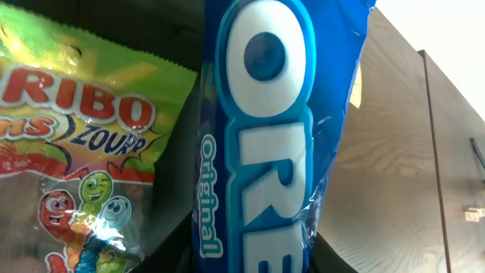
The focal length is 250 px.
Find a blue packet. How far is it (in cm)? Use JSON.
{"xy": [283, 45], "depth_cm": 6.3}
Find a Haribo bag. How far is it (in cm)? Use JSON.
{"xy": [93, 95], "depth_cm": 13.1}
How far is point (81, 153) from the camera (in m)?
0.129
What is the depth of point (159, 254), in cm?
6.1
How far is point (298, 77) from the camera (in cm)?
6.3
